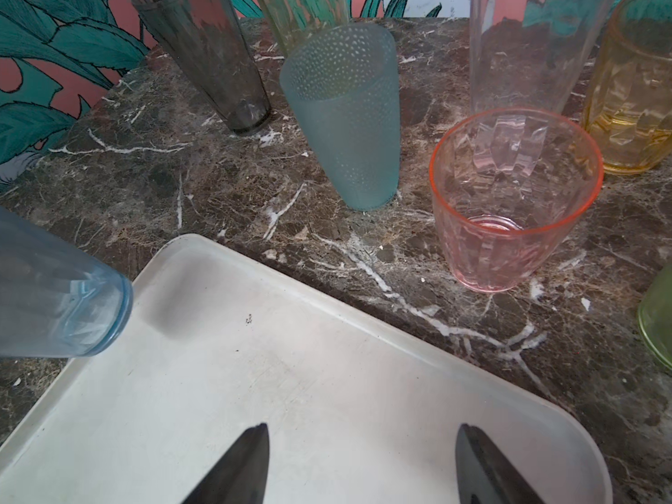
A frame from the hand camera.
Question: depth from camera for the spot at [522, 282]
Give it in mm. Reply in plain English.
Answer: I'd estimate 213 millimeters.

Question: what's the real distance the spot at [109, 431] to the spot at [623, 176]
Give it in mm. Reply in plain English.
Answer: Around 451 millimeters.

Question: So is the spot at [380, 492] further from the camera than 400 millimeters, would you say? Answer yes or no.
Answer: no

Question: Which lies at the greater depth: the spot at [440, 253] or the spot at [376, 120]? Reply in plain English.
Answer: The farther one is the spot at [440, 253].

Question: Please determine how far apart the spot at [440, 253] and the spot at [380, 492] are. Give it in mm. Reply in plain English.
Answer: 161 millimeters

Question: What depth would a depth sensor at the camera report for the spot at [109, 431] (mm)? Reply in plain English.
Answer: Estimated at 249 millimeters.

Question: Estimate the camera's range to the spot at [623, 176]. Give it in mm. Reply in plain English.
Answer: I'd estimate 229 millimeters.

